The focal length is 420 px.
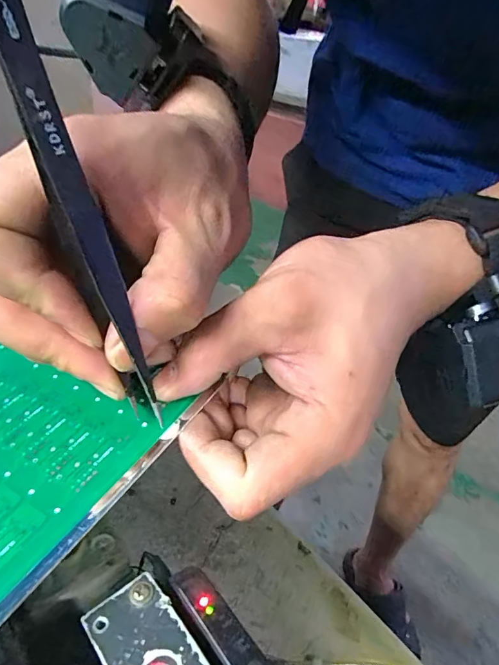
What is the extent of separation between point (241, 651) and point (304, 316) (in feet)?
0.376

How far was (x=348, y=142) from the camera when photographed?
1.457 feet

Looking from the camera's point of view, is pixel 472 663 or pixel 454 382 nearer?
pixel 454 382

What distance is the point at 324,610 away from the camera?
0.270m

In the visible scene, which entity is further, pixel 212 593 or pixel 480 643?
pixel 480 643

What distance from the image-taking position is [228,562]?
0.293 meters

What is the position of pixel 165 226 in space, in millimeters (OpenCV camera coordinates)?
(-29, -34, 148)

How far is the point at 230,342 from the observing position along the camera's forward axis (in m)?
0.156

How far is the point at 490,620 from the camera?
0.856 metres

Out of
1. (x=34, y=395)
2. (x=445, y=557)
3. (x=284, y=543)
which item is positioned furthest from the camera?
(x=445, y=557)

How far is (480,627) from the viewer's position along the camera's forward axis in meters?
0.844

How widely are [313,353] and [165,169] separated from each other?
8.0 centimetres

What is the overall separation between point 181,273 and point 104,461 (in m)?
0.072

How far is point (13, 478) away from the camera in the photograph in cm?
13.7

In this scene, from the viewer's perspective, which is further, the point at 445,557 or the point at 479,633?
the point at 445,557

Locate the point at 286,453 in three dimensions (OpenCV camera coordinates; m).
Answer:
(0.013, 0.043, 0.141)

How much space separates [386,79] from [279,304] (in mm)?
313

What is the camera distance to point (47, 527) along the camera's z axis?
0.124 metres

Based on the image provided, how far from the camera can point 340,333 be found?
15.4 centimetres

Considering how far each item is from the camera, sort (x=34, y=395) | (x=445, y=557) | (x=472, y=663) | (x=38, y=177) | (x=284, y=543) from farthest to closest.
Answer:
(x=445, y=557), (x=472, y=663), (x=284, y=543), (x=34, y=395), (x=38, y=177)

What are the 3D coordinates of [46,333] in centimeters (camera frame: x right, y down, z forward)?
(-6.7, 0.1, 13.6)

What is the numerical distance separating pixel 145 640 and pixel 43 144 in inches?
5.78

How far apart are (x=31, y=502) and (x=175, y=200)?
0.113 m
